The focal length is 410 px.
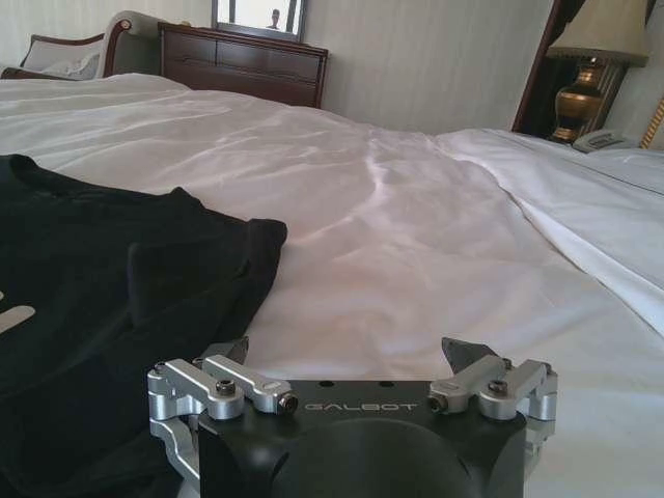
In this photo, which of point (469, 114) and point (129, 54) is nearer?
point (129, 54)

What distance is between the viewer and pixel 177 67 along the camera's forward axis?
110.97 inches

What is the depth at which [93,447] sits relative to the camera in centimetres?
17.9

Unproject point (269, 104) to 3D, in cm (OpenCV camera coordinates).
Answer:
(-19.6, -50.2, 137.8)

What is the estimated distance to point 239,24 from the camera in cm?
308.8

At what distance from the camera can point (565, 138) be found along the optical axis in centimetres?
208.6

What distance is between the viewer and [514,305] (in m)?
0.332

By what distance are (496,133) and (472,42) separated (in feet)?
7.515

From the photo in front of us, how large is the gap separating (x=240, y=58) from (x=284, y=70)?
12.33 inches

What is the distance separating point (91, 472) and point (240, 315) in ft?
0.393

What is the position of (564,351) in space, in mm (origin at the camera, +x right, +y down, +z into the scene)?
(169, 70, 288)

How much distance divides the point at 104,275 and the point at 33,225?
9.1cm

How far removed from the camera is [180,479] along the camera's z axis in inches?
6.88

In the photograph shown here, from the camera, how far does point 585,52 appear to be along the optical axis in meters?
1.901

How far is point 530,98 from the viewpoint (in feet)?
10.165

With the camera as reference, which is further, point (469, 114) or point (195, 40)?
point (469, 114)

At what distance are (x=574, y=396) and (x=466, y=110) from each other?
341.9 cm

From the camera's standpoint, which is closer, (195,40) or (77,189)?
(77,189)

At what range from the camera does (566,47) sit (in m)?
1.940

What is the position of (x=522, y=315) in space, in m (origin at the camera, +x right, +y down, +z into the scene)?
(0.154, 0.050, 0.320)

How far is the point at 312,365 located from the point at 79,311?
150mm

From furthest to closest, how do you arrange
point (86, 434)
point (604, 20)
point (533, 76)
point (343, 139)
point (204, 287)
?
point (533, 76) > point (604, 20) > point (343, 139) > point (204, 287) > point (86, 434)

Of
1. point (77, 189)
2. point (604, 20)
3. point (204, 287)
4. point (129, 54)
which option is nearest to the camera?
point (204, 287)
